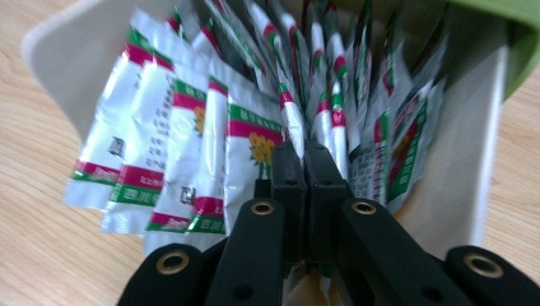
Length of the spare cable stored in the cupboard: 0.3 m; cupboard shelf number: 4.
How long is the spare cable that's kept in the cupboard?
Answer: The spare cable is 0.3 m long.
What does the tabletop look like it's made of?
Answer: Light wood or wood-look laminate
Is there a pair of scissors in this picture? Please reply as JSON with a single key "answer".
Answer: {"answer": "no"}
depth from camera for the fanned sachets @ x=192, y=145
(Unit: cm)
Answer: 11.2 centimeters
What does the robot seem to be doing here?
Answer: It seems to be picking a sachet out of a container full of them.
Taking depth into account, what's the distance between point x=513, y=189 and the fanned sachets @ x=192, y=145? (Unit: cm)
Answer: 23.2 centimeters
Estimate depth: point x=231, y=198. (Unit: cm)
Answer: 11.1 centimeters
